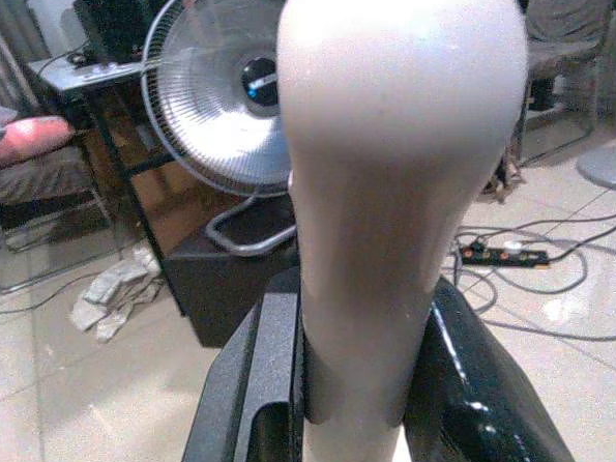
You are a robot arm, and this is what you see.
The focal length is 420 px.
Say the depth of point (360, 439). Answer in millimetres. Number only. 79
Which is nearer in depth, point (349, 345) or point (275, 214)? point (349, 345)
I want to know how far point (611, 356) is from the camera. Answer in millimetres. Number only. 837
Tell me how far into the scene point (566, 250) sits, measured from the camera. Answer in millimetres. Number only. 1110
Compare point (1, 119) with point (487, 312): which one is closer to the camera? point (487, 312)
